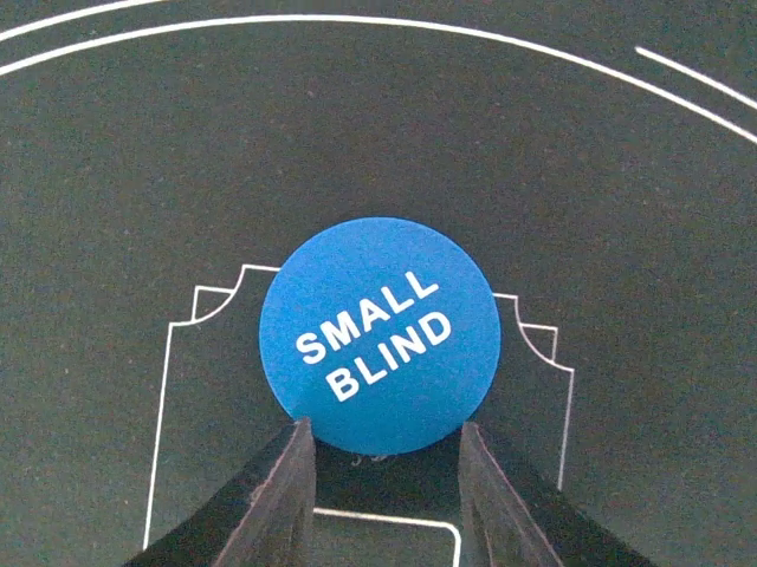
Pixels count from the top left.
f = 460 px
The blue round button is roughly 4.8 cm across.
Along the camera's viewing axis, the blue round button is 9.1 cm out.
